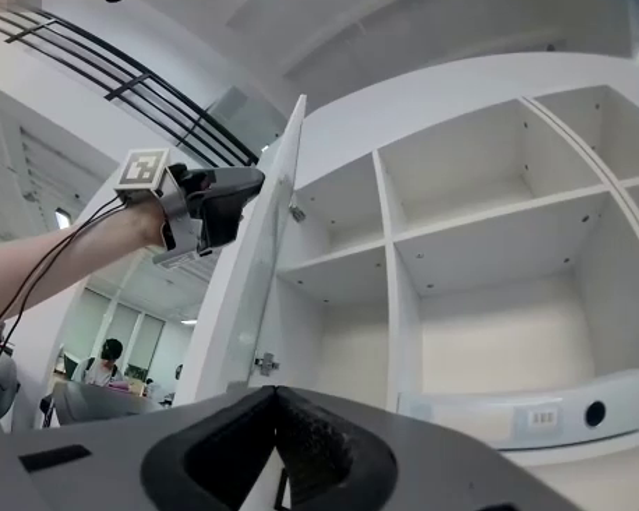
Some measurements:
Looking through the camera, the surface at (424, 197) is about 63.9 centimetres away.
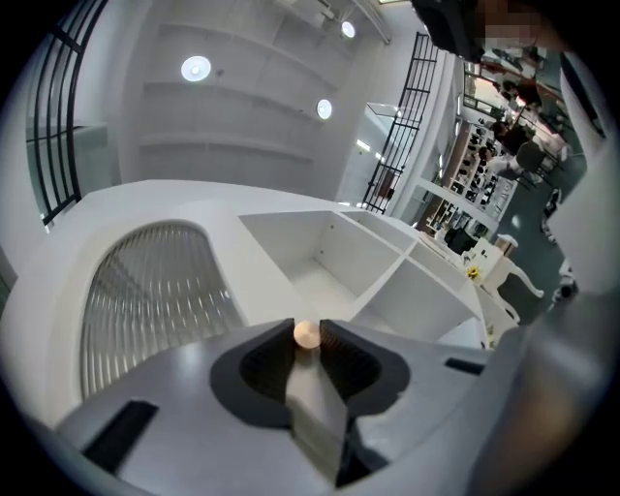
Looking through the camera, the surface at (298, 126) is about 356.3 centimetres away.
